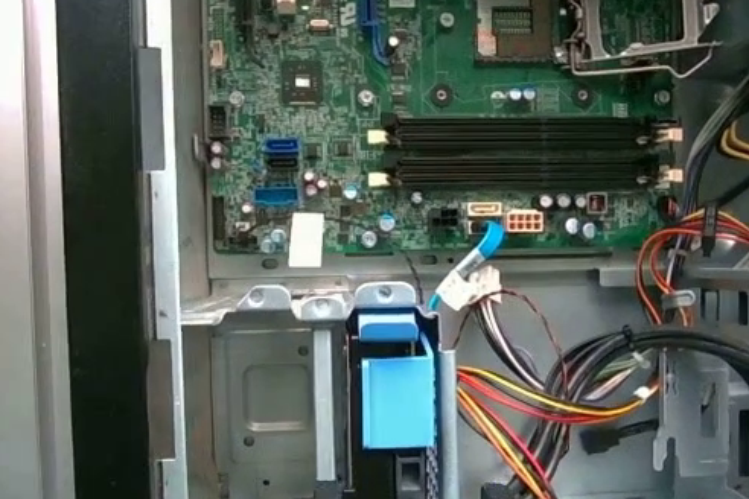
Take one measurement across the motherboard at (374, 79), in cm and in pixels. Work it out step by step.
True size ≈ 24.3 cm
Endpoints: (207, 79), (670, 79)
Size in pixels = 670 − 207 = 463 px
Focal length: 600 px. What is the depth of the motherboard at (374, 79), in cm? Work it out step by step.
Distance = focal length × true size ÷ size in pixels = 600 × 24.3 ÷ 463 = 31.5 cm
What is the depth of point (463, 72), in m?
0.314
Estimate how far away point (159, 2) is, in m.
0.157
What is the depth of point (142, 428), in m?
0.153
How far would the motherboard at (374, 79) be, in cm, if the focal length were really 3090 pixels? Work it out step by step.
Distance = focal length × true size ÷ size in pixels = 3090 × 24.3 ÷ 463 = 162.2 cm
